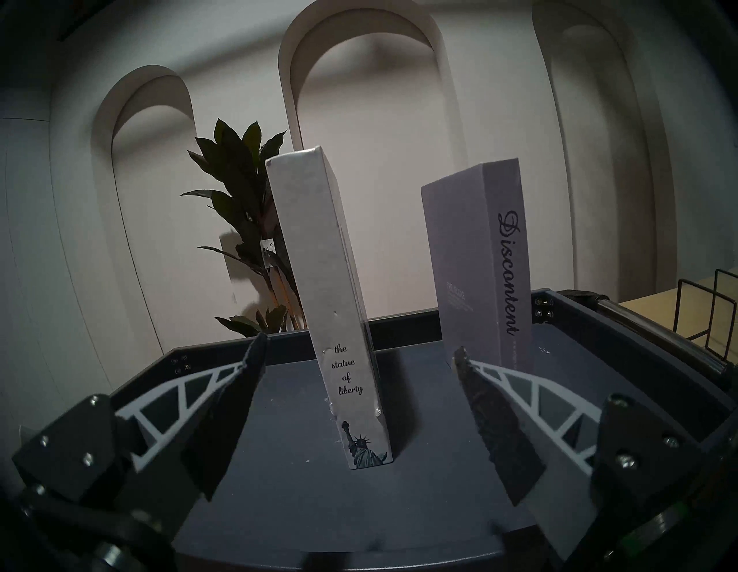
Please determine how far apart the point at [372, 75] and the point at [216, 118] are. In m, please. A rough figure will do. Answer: 0.83 m
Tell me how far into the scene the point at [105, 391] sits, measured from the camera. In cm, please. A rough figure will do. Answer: 165 cm
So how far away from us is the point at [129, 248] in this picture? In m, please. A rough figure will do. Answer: 1.63 m
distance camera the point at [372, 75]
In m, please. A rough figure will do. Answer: 1.36 m
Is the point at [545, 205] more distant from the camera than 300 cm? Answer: nope
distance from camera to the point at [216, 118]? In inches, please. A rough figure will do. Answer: 50 in
